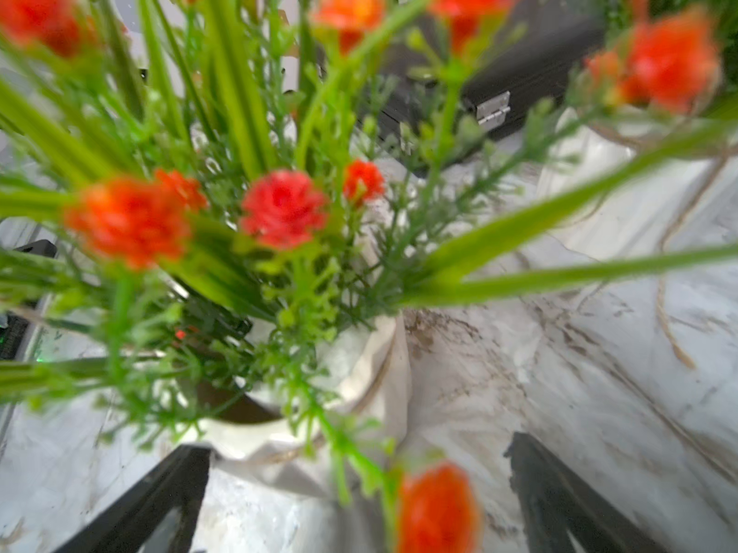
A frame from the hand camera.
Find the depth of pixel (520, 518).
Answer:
around 127 millimetres
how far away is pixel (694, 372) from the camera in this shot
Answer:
around 152 millimetres
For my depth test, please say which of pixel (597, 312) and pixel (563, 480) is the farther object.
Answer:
pixel (597, 312)
